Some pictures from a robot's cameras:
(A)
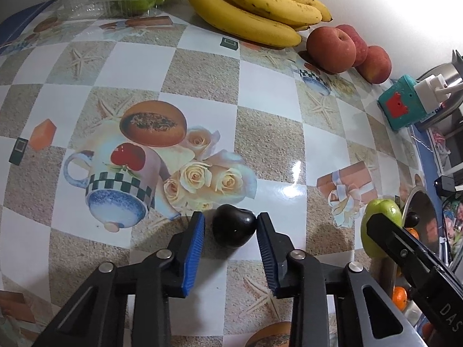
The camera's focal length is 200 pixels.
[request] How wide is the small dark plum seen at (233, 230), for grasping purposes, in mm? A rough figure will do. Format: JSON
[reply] {"estimate_mm": 27}
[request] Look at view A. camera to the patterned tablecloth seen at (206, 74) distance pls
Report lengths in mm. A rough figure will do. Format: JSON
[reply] {"estimate_mm": 169}
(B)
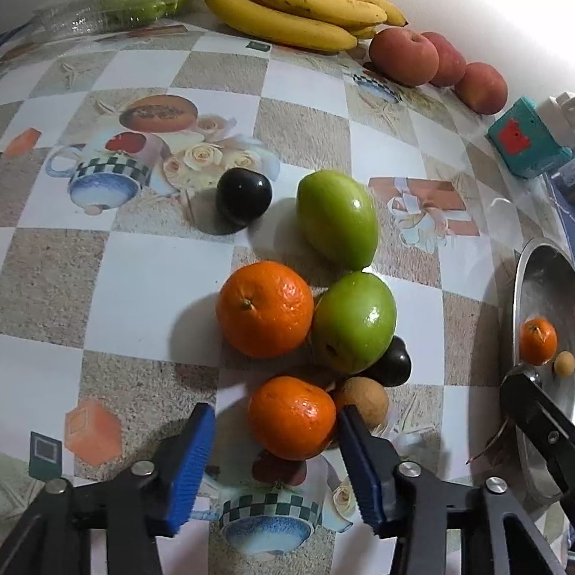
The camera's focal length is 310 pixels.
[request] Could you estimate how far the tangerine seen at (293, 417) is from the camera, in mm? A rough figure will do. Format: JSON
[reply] {"estimate_mm": 111}
